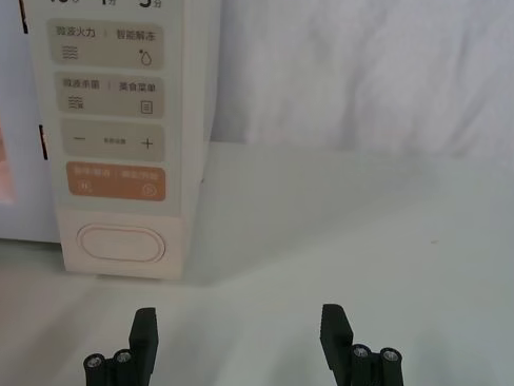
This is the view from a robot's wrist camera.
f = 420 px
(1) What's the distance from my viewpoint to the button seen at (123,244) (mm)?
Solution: 265 mm.
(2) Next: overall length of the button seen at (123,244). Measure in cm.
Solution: 5.6 cm.
